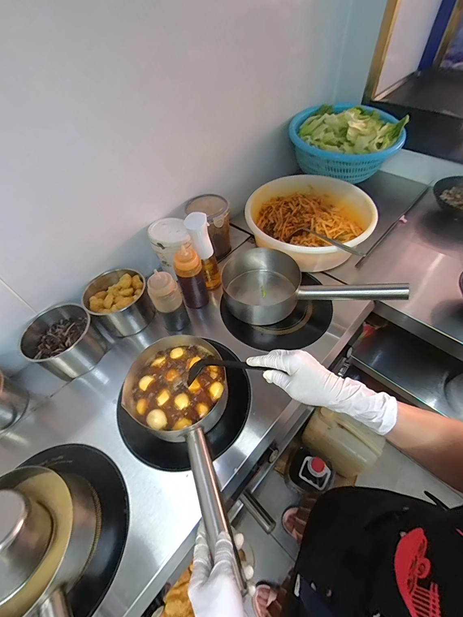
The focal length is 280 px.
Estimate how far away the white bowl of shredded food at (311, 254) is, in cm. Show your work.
Edges: (245, 219), (378, 219)
True size ≈ 41.9 cm
Apparent size = 378 − 245 = 133 px
Distance from the camera = focal length × true size / apparent size = 280 × 41.9 / 133 = 88.2 cm
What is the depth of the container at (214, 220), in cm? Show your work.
Edges: (191, 198), (229, 253)
True size ≈ 21.1 cm
Apparent size = √((229 − 191)² + (253 − 198)²) = 67 px
Distance from the camera = focal length × true size / apparent size = 280 × 21.1 / 67 = 88.2 cm
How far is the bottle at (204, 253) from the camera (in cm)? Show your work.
Edges: (193, 212), (212, 290)
True size ≈ 21.8 cm
Apparent size = √((212 − 193)² + (290 − 212)²) = 80 px
Distance from the camera = focal length × true size / apparent size = 280 × 21.8 / 80 = 76.3 cm
